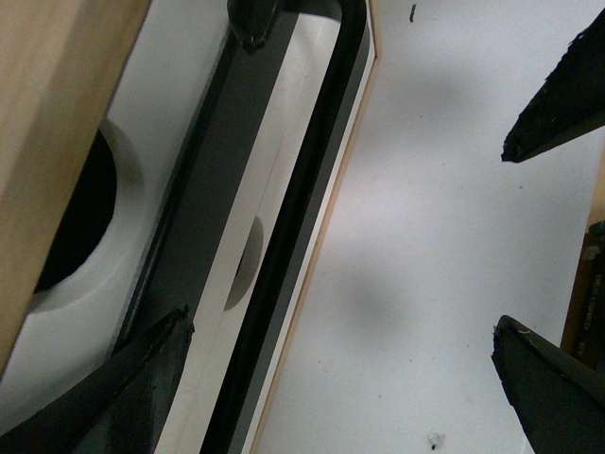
### Depth estimate for the handle @ <302, 189>, please.
(a) 11.7 cm
(b) 20.0 cm
(a) 11.7 cm

### Need to know if the point at <243, 373> is further from the camera than the point at <74, 163>.
(a) No
(b) Yes
(b) Yes

### What distance is the point at <117, 123> from the camera at?
(a) 5.0 cm
(b) 7.6 cm
(b) 7.6 cm

### Estimate how far from the lens the point at <518, 57> is.
(a) 48.3 cm
(b) 25.3 cm
(c) 91.9 cm
(d) 175.1 cm
(b) 25.3 cm

### Compute the depth difference, the point at <226, 403> minus the point at <28, 222>.
(a) 2.7 cm
(b) 4.2 cm
(b) 4.2 cm

